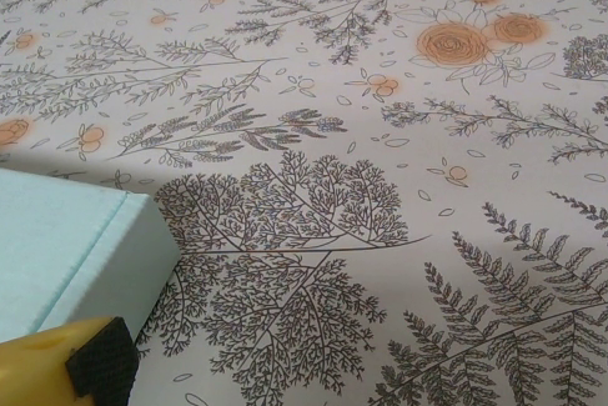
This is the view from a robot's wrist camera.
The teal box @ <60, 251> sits 10.6 cm from the gripper's fingertips.
